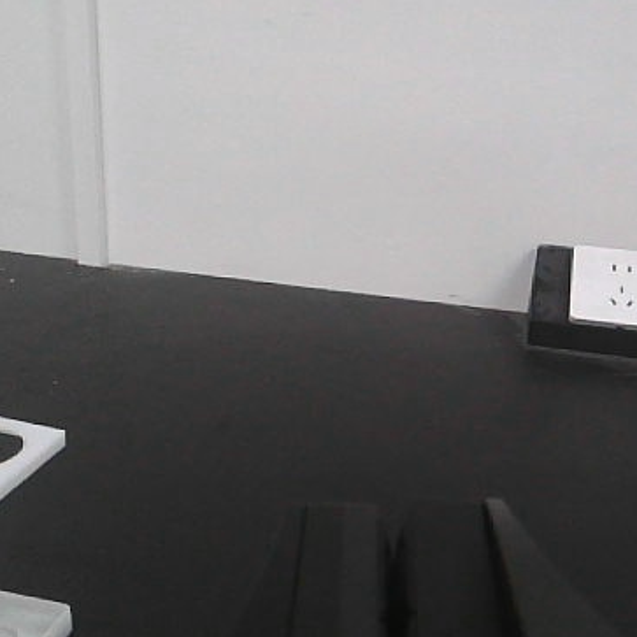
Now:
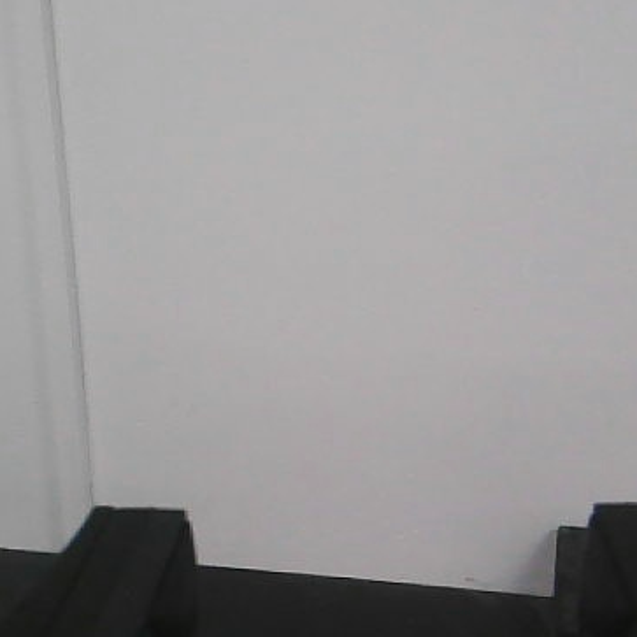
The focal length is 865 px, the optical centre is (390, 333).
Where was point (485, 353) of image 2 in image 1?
[484, 73]
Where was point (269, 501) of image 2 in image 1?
[273, 216]
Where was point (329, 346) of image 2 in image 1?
[337, 62]
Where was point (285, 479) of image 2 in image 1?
[289, 196]
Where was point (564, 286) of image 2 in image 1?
[564, 6]
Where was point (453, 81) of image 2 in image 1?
out of view
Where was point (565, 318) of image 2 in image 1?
[563, 39]
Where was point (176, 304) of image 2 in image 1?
[193, 14]
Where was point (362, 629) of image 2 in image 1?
[354, 321]
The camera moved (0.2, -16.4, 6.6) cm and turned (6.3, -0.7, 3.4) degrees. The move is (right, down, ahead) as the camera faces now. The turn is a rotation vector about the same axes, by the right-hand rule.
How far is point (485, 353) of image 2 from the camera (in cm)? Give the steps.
Match in image 1: (484, 73)
Lens distortion: small
With the camera's turn undone = (484, 73) rotated by (-6.3, 0.7, -3.4) degrees = (480, 168)
Disparity in y = 168 - 353 = -185 px
Pixels from centre = 168 - 333 = -165 px
Depth = (focal length * move down - pixels from centre * move ahead) / disparity = (865 * (-16.4) - (-165) * 6.6) / (-185) = (-14186 - (-1089)) / (-185) = -13097 / (-185) = 70.8 cm
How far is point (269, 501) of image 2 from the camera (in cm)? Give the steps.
Match in image 1: (273, 216)
Lens distortion: small
With the camera's turn undone = (273, 216) rotated by (-6.3, 0.7, -3.4) degrees = (281, 319)
Disparity in y = 319 - 501 = -182 px
Pixels from centre = 319 - 333 = -14 px
Depth = (focal length * move down - pixels from centre * move ahead) / disparity = (865 * (-16.4) - (-14) * 6.6) / (-182) = (-14186 - (-92.4)) / (-182) = -14093.6 / (-182) = 77.4 cm
